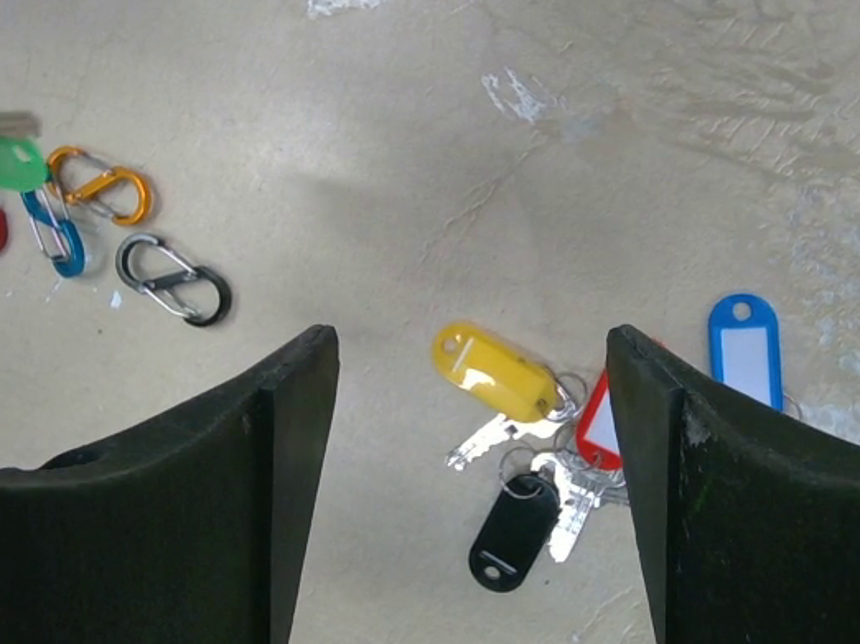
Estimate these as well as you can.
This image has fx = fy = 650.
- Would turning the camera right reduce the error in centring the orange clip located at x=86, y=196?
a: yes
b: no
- b
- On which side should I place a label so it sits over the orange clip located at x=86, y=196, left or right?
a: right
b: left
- b
